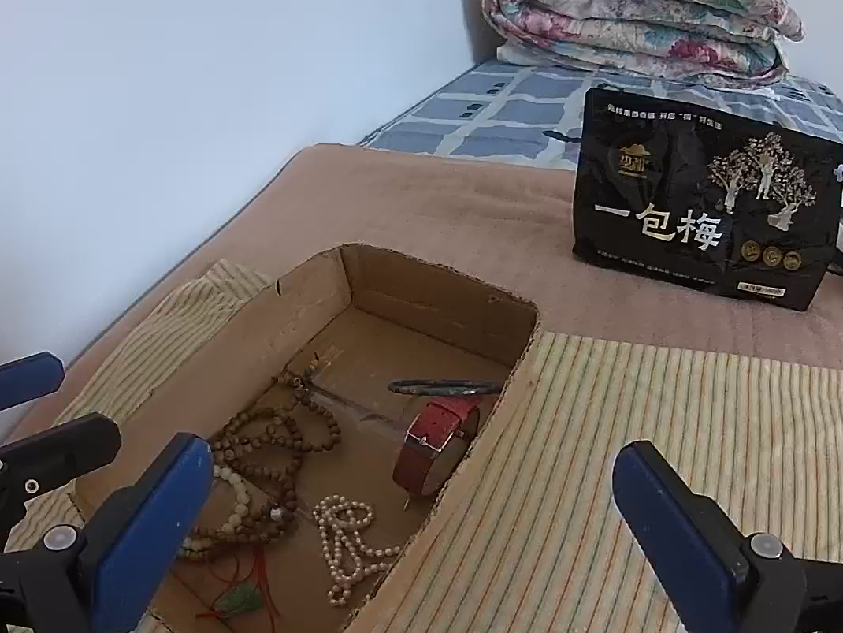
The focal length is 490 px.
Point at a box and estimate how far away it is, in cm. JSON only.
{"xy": [428, 273], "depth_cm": 32.5}
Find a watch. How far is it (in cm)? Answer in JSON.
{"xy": [436, 443], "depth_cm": 22.4}
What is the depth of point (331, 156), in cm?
62.3
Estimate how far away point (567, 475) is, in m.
0.258
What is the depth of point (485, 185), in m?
0.536
